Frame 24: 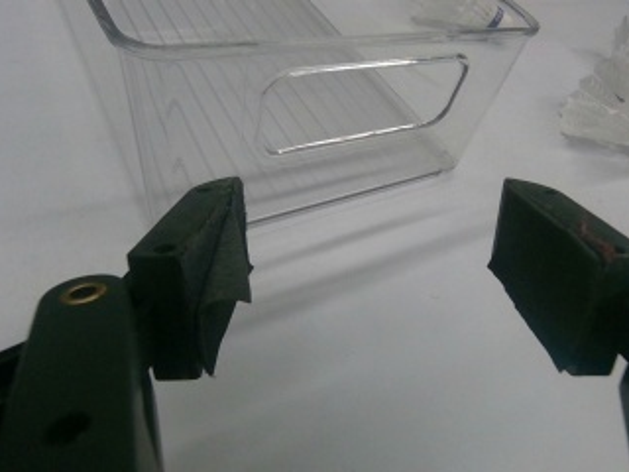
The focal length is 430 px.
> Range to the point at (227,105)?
approximately 4.9 inches
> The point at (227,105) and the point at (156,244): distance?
approximately 2.4 inches
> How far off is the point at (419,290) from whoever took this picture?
approximately 6.7 inches
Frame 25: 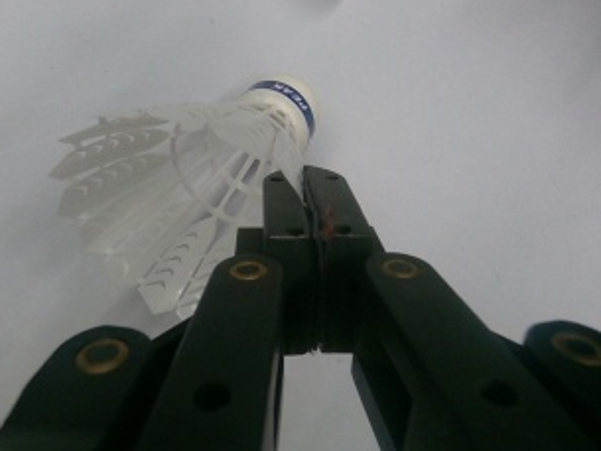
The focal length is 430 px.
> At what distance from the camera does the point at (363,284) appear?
approximately 3.2 inches
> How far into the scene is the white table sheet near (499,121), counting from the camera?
approximately 7.6 inches
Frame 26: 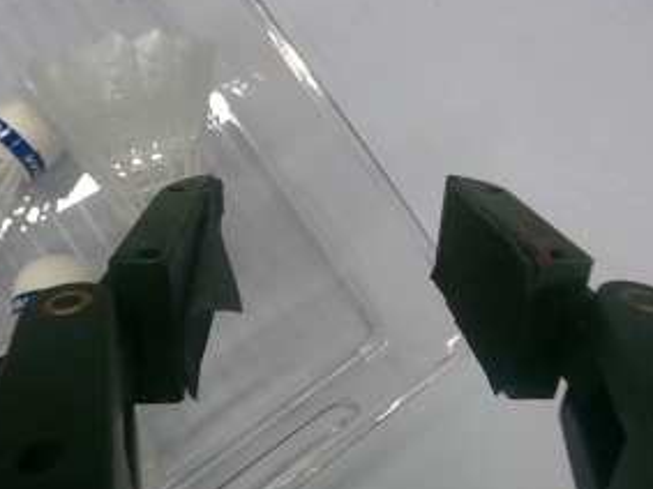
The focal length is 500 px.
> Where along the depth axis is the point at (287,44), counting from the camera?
approximately 8.4 inches
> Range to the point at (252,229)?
approximately 7.8 inches
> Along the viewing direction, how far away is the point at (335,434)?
approximately 7.6 inches
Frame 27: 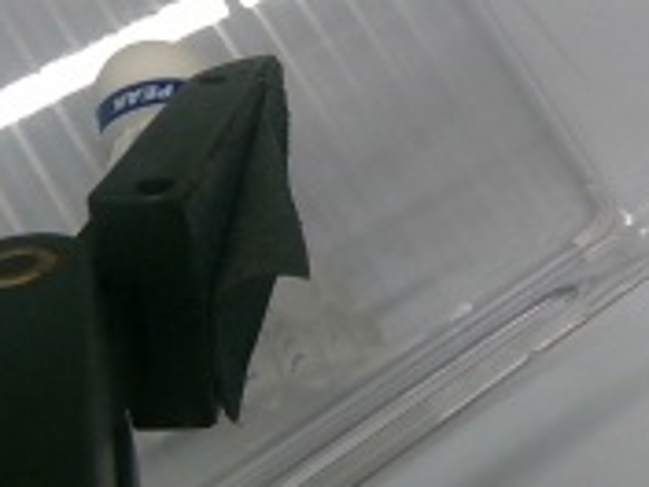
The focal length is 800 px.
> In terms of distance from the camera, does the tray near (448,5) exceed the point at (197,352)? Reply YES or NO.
YES
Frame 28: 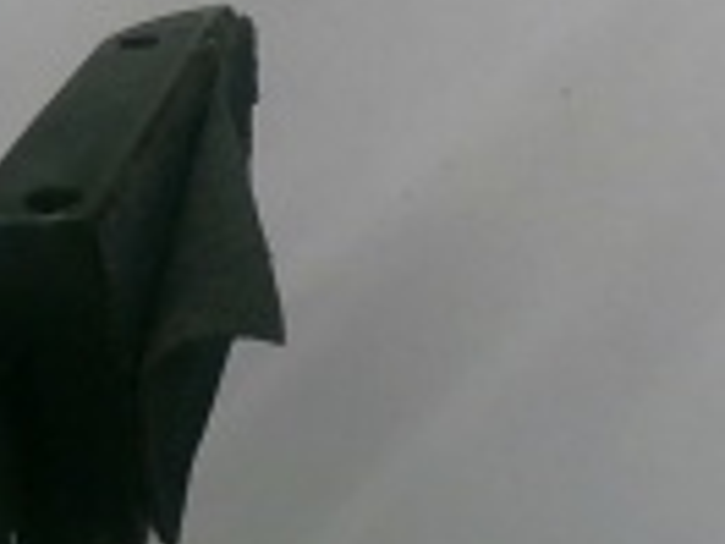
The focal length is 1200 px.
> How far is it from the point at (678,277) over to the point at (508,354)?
approximately 1.1 inches
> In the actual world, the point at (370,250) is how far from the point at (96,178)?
approximately 3.9 inches
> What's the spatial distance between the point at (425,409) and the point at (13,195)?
approximately 4.0 inches
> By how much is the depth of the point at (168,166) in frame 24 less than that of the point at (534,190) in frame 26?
3.6 inches
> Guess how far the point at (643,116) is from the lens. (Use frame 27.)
approximately 7.8 inches
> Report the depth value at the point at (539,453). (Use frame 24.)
approximately 5.4 inches
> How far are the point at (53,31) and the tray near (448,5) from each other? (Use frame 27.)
approximately 3.8 inches
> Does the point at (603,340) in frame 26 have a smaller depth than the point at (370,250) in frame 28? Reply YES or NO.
YES
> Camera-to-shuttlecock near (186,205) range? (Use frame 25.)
approximately 5.6 inches
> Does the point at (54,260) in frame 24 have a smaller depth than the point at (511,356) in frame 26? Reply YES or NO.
NO
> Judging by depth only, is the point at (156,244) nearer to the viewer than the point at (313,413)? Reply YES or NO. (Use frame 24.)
YES
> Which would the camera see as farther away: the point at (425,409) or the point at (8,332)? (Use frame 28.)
the point at (425,409)
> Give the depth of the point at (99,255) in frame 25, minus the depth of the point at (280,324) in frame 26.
-2.2 inches
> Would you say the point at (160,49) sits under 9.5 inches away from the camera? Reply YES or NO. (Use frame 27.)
YES
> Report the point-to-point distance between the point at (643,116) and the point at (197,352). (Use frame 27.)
approximately 6.1 inches
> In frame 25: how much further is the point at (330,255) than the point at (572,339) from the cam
approximately 0.9 inches
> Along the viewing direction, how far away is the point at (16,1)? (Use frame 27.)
approximately 7.9 inches
